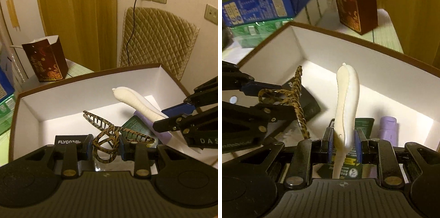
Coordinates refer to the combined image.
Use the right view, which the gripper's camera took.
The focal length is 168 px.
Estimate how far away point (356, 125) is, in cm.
26.5
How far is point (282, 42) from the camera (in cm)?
33.2
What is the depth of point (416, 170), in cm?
6.3
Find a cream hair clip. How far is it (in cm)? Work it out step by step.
Location: (347, 98)
Edges: (334, 120), (354, 121)
Apparent size = √((354 - 334)² + (121 - 120)²) = 20 px
Physical size ≈ 1.8 cm
Distance from the camera = focal length · physical size / apparent size = 168 · 1.8 / 20 = 15.1 cm
